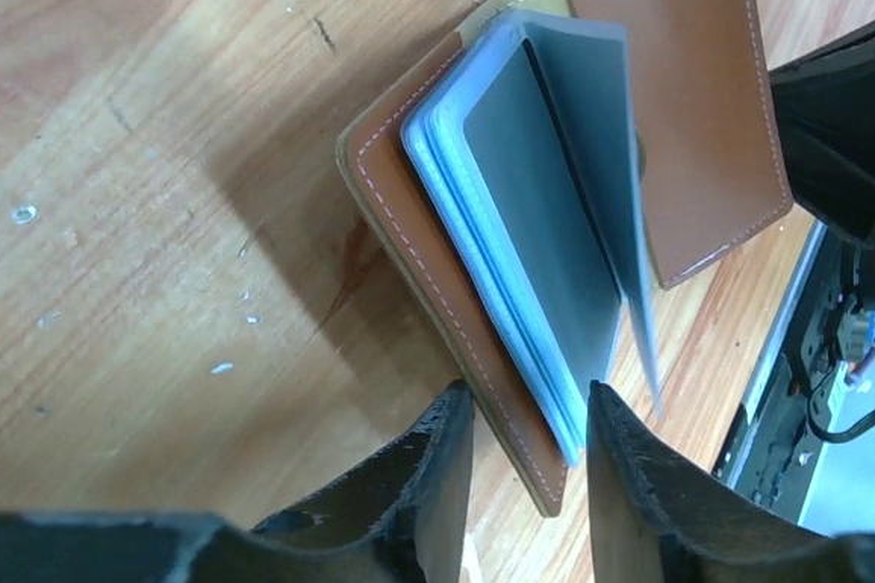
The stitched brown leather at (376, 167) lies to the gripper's left.
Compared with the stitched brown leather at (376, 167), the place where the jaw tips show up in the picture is lower.
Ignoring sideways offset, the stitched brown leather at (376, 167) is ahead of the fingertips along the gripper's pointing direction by 11 millimeters.
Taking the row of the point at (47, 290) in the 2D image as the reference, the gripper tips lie below it.
